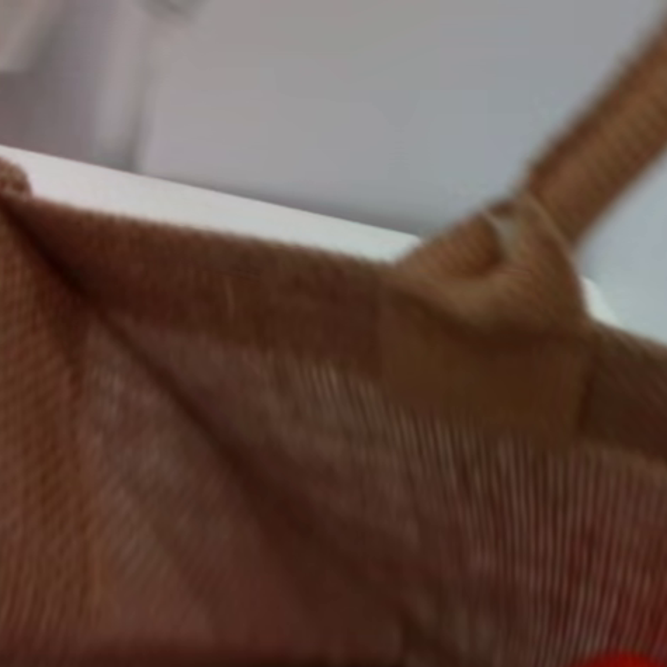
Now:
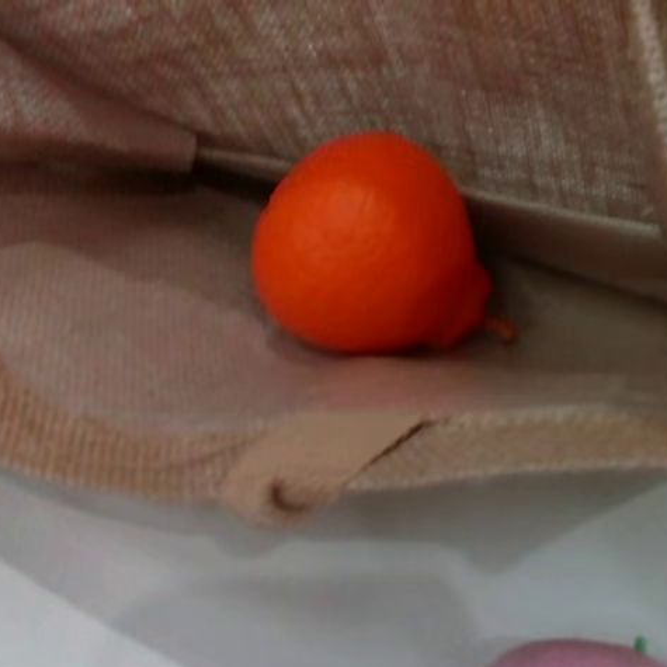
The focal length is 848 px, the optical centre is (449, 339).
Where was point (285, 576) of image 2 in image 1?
out of view
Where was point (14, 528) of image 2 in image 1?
out of view
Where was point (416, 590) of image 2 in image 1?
out of view
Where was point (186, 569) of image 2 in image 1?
out of view
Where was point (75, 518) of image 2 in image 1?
out of view
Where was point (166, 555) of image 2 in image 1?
out of view
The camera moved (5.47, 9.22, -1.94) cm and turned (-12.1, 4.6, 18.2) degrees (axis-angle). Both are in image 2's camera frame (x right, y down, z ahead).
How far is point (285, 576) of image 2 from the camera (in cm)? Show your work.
In image 1: out of view, so can't triangulate
Estimated depth ≈ 25.9 cm
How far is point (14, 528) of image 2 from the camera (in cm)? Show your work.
In image 1: out of view, so can't triangulate
Estimated depth ≈ 27.4 cm
